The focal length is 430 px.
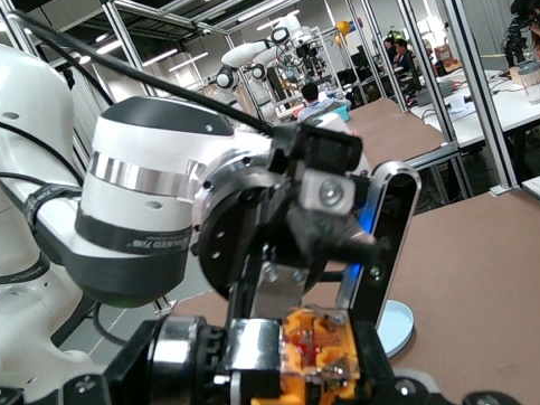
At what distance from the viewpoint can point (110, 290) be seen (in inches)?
12.23

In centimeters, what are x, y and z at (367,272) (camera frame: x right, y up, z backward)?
(4.3, -3.1, -19.0)

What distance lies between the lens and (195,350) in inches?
5.30

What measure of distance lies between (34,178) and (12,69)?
0.480ft

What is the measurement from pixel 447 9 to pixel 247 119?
1.05 meters

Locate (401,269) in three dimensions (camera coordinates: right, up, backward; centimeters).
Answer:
(32.3, -16.2, -105.0)

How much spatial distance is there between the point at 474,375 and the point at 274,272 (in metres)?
0.64

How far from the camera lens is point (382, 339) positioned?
0.81 m

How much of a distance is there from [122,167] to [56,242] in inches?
4.98

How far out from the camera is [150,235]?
0.998 feet

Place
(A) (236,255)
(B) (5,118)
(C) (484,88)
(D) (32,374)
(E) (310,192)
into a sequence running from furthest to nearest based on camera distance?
(C) (484,88) → (D) (32,374) → (B) (5,118) → (A) (236,255) → (E) (310,192)

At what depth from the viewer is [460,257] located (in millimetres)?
987

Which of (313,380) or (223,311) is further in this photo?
(223,311)

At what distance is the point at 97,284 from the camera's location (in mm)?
312

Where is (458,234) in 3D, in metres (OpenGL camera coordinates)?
(0.484, -0.081, -1.087)

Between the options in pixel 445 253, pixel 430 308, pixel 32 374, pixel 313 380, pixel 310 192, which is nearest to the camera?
pixel 313 380

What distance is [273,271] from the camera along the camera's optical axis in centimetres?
17.2

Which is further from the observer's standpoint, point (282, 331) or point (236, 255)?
point (236, 255)

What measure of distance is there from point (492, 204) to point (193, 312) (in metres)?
0.91

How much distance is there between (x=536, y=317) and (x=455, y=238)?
1.205ft

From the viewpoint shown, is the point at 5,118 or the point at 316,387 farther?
the point at 5,118

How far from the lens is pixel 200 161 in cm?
29.0

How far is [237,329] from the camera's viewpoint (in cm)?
13.7
